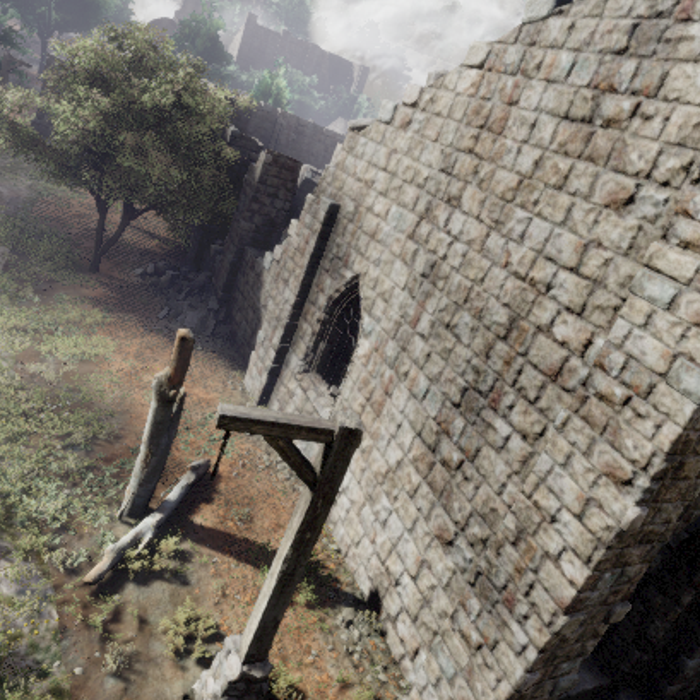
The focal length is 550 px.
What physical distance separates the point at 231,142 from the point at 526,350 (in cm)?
1689

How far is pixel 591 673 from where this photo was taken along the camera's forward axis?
10199 millimetres

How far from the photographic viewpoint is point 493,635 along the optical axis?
7.59 m

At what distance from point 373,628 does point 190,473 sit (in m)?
4.55

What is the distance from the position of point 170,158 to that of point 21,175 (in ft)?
48.8

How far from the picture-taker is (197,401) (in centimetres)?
1453

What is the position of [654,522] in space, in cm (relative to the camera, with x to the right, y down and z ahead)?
(361, 200, 657)

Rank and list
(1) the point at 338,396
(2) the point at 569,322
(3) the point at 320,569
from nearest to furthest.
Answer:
(2) the point at 569,322, (3) the point at 320,569, (1) the point at 338,396

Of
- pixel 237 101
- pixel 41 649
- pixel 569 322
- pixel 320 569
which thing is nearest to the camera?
pixel 569 322

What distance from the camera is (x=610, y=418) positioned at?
21.1 feet

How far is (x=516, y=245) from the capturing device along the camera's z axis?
8291mm

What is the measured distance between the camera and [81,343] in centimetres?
1469

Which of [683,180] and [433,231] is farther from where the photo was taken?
[433,231]

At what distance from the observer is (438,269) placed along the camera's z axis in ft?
32.3

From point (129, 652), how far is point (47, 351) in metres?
8.49

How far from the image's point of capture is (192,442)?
12933 millimetres

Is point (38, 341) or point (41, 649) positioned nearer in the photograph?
point (41, 649)

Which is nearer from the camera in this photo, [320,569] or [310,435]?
[310,435]

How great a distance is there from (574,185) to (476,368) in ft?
10.3

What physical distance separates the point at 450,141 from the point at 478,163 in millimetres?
1003

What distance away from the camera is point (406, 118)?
36.5 ft

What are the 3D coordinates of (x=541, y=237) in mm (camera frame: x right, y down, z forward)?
(2847, -1700, 7867)

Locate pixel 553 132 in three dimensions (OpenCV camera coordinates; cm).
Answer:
(306, -327, 779)
